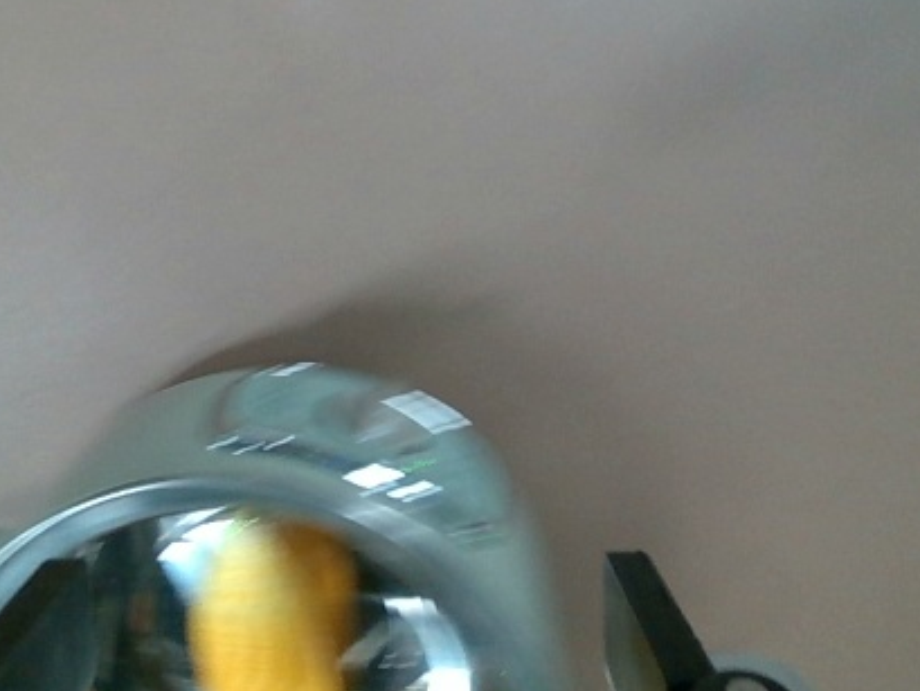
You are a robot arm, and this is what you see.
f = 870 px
Q1. Need to know: does aligning with the corn @ (262, 638) require a leftward move of the jaws?
A1. yes

Q2. How far does the camera sit from the corn @ (262, 638) in millimetres? A rough figure will do.
A2. approx. 300 millimeters

Q3. Determine the vertical component, in the gripper camera image, of the corn @ (262, 638)'s offset from the gripper's pointing line. Measure in millimetres. A rough figure will do.
A3. down: 90 millimeters

